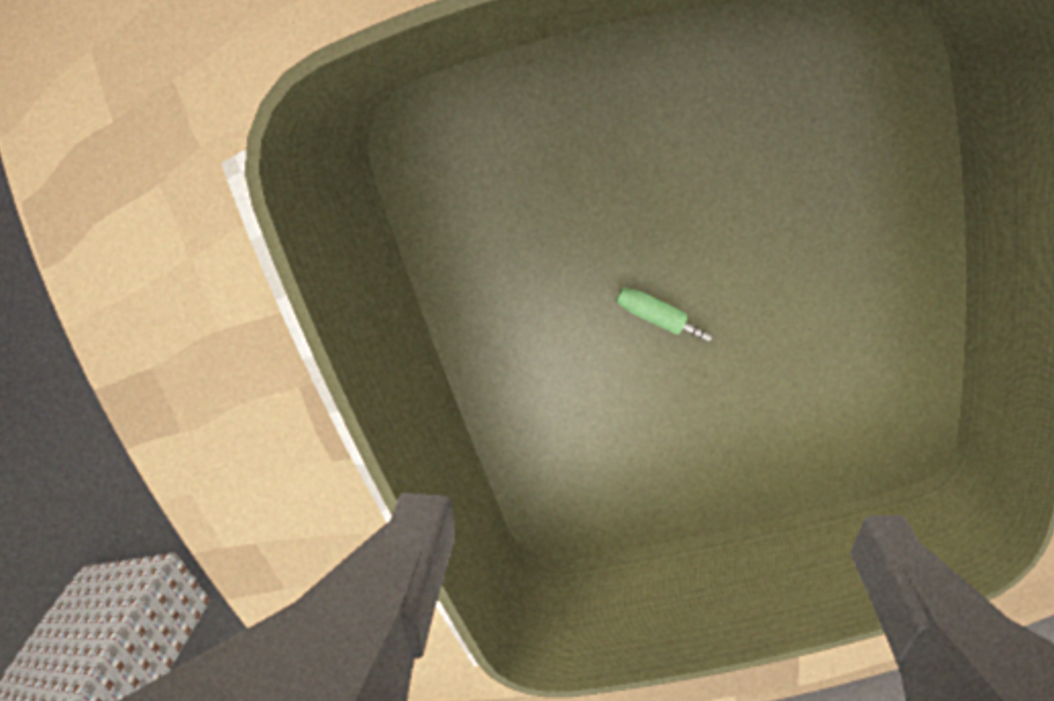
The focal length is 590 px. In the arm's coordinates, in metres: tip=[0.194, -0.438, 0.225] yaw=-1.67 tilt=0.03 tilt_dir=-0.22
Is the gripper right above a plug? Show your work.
Plug: pixel (657, 312)
Where the gripper would land: (627, 310)
Offset right in the image ≈ 0.011 m
Offset up in the image ≈ 0.000 m
Image right, in the arm's axes = (cos(yaw), sin(yaw)) = (cos(-1.67), sin(-1.67)) = (-0.099, -0.995)
Image up, in the arm's axes = (-sin(yaw), cos(yaw)) = (0.995, -0.099)
Move = offset right × image right + offset up × image up = 0.011 × (-0.099, -0.995) + 0.000 × (0.995, -0.099) = (-0.001, -0.011) m
Goal = tip + move = (0.194, -0.438) + (-0.001, -0.011) = (0.193, -0.449) m
Distance to move = √((-0.001)² + (-0.011)²) = 0.011 m
Lined up (within 0.02 m)? 0.011 < 0.02, so yes
